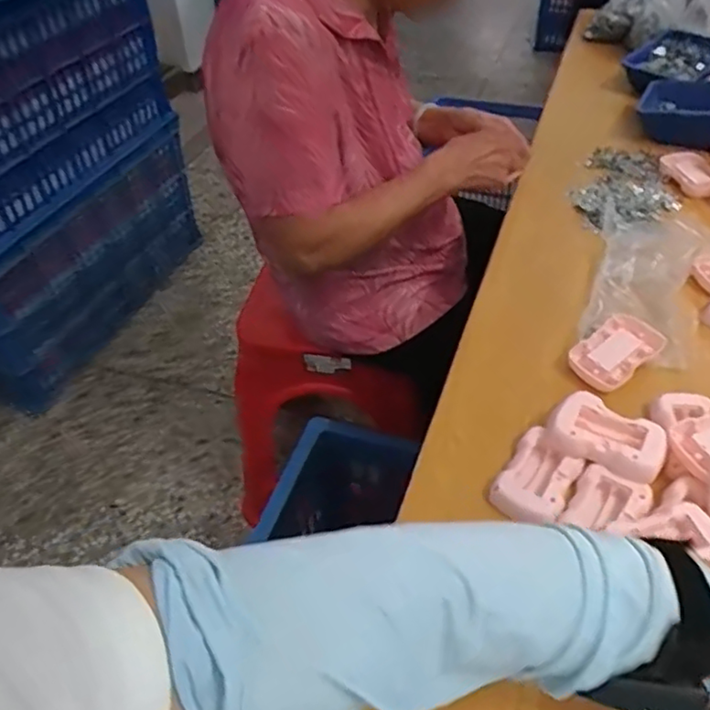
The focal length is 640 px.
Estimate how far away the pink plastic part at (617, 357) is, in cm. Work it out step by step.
Edges: (582, 380), (649, 324)
Physical size ~ 8.2 cm
Size in the image = sqrt((649 - 582)**2 + (380 - 324)**2) = 87 px
Distance = focal length * physical size / size in the image = 640 * 8.2 / 87 = 60.3 cm
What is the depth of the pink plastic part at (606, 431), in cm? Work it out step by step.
Edges: (552, 411), (663, 463)
Physical size ~ 9.9 cm
Size in the image = sqrt((663 - 552)**2 + (463 - 411)**2) = 123 px
Distance = focal length * physical size / size in the image = 640 * 9.9 / 123 = 51.5 cm
